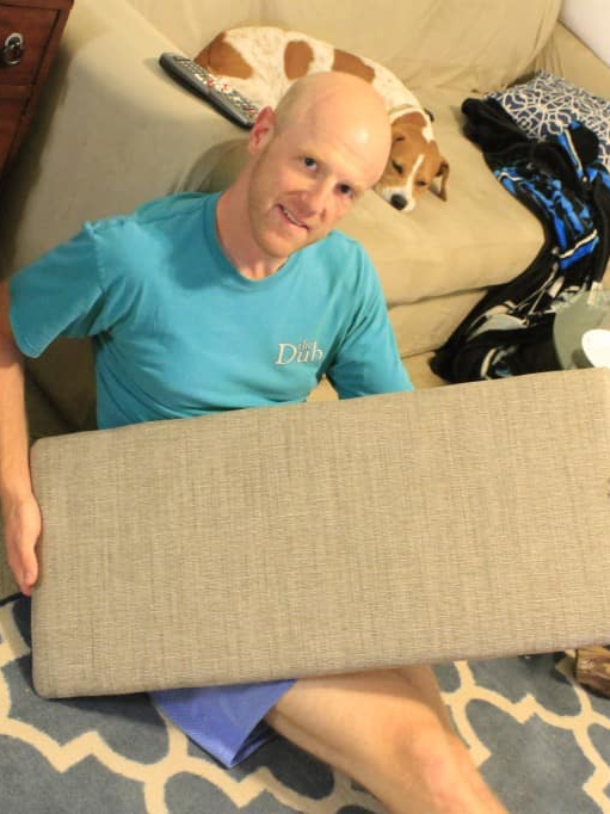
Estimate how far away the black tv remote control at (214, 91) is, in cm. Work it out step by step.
Opposite edges: (160, 55), (255, 121)
Real size parallel to the image plane ≈ 20.4 cm
Size in pixels = √((255 − 160)² + (121 − 55)²) = 116 px
Focal length ≈ 960 px
Distance = focal length × real size ÷ size in pixels = 960 × 20.4 ÷ 116 = 168.8 cm
